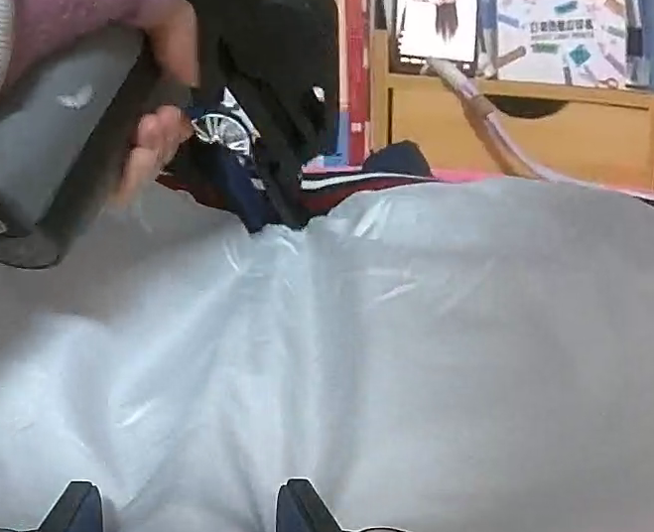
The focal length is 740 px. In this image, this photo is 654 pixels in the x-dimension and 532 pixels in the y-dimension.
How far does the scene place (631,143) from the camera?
598mm

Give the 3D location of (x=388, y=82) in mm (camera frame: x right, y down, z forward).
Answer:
(55, -153, 615)

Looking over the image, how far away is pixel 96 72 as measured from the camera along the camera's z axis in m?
0.17

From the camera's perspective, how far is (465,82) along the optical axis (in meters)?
0.59

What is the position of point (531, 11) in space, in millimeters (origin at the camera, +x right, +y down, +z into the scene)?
(178, -215, 591)

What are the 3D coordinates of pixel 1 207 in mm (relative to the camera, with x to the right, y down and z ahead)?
(-69, -13, 148)

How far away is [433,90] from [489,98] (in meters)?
0.05

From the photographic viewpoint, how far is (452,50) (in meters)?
0.62

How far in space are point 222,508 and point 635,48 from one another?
598mm

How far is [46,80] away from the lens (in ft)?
0.52

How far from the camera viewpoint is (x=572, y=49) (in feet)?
1.95

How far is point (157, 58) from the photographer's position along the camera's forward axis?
20.0 centimetres

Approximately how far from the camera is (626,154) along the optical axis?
601 millimetres

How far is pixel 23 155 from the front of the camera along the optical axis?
0.495ft
